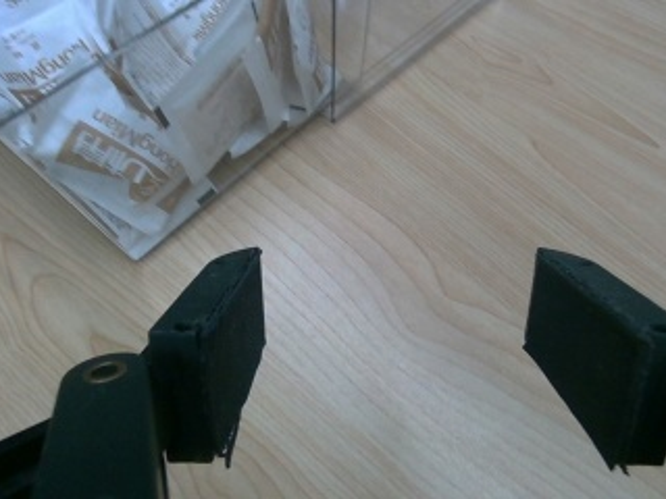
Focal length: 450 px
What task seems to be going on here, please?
A gripper with its jaws open appears to be working near a clear box of packets, perhaps to pick up or put away some of them.

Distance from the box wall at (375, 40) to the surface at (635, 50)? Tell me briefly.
It's about 17.4 cm.

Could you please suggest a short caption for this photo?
Open black gripper beside packets in a clear box

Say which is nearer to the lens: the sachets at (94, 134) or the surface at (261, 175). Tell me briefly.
The closer one is the sachets at (94, 134).

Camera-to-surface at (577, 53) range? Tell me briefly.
I'd estimate 28.5 cm.

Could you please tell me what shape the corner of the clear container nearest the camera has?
It is a sharp, roughly right-angled corner.

